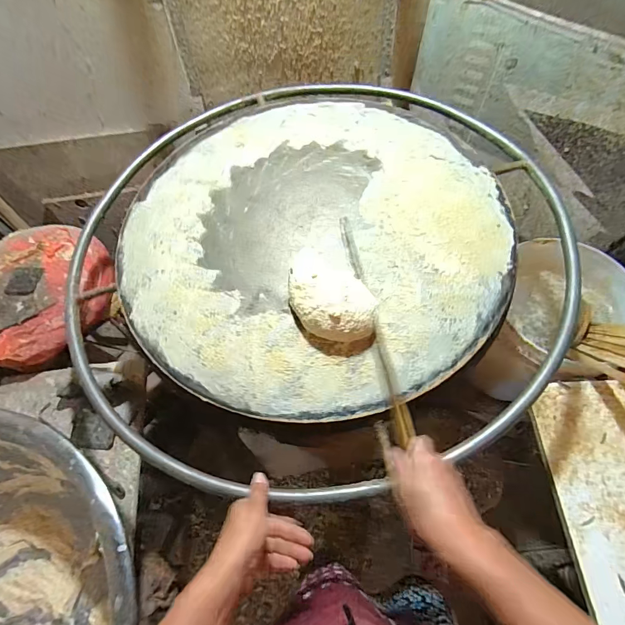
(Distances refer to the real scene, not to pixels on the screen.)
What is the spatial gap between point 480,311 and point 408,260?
127 millimetres

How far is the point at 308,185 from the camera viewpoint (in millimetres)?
668

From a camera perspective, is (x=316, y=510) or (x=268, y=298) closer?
(x=268, y=298)

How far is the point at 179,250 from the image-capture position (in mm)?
625

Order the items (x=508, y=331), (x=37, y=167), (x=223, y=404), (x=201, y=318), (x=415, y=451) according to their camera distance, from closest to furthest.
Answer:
1. (x=415, y=451)
2. (x=223, y=404)
3. (x=201, y=318)
4. (x=508, y=331)
5. (x=37, y=167)

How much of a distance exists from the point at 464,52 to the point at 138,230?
78.9cm

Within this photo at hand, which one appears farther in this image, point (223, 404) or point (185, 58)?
point (185, 58)

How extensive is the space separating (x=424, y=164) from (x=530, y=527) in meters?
1.041

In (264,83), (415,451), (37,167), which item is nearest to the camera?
(415,451)

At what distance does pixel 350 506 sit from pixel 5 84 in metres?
1.440

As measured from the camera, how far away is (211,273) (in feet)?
1.970

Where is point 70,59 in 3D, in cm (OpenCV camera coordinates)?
(-53.6, -55.9, 84.7)

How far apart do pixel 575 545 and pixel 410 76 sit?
40.22 inches

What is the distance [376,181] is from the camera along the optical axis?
664 mm

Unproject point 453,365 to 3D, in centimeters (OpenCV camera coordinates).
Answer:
(18.9, 7.1, 51.3)

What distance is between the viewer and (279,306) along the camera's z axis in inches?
22.24

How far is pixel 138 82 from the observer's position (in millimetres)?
917

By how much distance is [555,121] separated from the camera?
81.1cm

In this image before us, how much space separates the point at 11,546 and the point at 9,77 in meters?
0.957

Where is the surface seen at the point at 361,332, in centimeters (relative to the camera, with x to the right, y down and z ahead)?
(6.4, 2.6, 50.6)

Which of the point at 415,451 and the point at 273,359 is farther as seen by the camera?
the point at 273,359

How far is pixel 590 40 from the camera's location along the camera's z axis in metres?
0.693

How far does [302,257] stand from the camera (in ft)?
1.876
